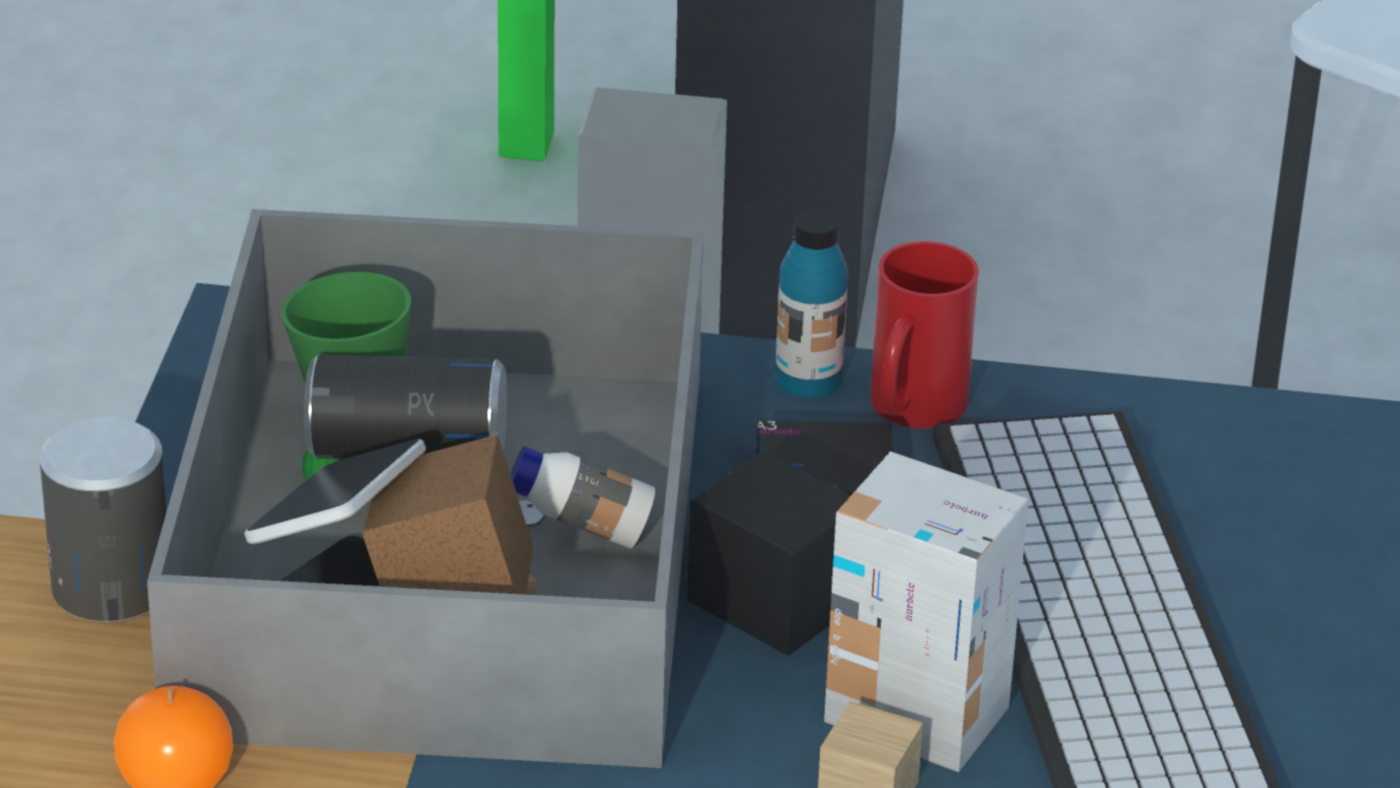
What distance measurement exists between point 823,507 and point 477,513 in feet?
0.78

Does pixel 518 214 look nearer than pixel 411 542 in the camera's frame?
No

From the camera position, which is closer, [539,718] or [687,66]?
[539,718]

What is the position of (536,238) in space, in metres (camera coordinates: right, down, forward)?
(-0.108, -0.103, 2.527)

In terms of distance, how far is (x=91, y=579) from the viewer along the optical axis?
92.19 inches

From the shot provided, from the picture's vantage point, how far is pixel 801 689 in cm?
233.3

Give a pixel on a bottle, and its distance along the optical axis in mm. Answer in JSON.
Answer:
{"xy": [812, 308], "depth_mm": 2542}

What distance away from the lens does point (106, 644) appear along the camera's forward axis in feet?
7.71

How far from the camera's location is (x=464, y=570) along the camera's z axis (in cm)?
224.5

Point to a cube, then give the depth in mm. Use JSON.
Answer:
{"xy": [871, 750], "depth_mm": 2218}

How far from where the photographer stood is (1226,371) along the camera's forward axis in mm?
4131

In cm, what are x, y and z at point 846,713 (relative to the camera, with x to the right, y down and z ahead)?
(8.6, 18.7, 224.4)

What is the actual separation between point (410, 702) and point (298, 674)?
6.8 cm

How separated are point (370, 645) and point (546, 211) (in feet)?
7.08

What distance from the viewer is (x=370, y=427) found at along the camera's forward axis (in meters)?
2.40

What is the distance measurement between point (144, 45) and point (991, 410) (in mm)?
2277

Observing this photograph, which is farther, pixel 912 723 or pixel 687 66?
pixel 687 66

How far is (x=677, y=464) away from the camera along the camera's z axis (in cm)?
231.4

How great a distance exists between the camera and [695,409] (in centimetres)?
254.8
